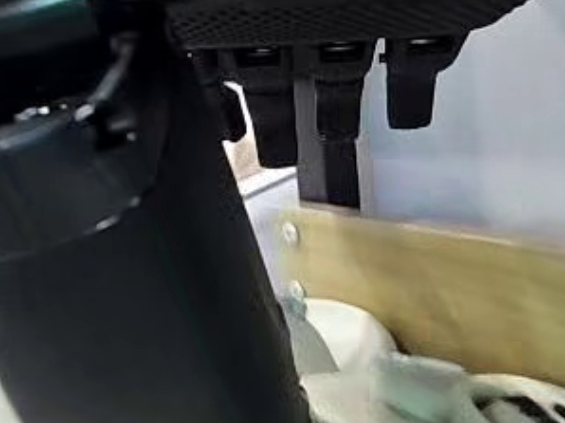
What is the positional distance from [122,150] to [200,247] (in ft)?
0.046

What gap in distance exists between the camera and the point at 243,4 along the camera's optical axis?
0.067m

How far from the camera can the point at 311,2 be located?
2.64 inches

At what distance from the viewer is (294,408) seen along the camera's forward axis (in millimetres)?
79

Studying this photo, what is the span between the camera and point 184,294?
0.061 m

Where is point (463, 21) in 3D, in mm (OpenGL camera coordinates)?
(25, 27, -79)

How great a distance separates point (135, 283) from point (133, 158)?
1.3 centimetres

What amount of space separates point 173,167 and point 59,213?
12 millimetres

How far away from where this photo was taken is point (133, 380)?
0.063 m

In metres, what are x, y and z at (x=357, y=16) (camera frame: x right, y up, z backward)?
(0.010, 0.025, -0.073)

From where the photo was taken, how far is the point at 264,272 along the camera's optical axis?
74mm

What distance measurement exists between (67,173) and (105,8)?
1.8 centimetres

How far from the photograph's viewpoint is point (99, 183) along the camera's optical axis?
52 mm

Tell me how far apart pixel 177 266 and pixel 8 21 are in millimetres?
29

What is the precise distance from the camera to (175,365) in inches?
2.49

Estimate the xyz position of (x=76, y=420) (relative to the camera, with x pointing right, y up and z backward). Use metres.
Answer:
(-0.023, -0.023, -0.065)

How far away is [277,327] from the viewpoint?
7.5 centimetres
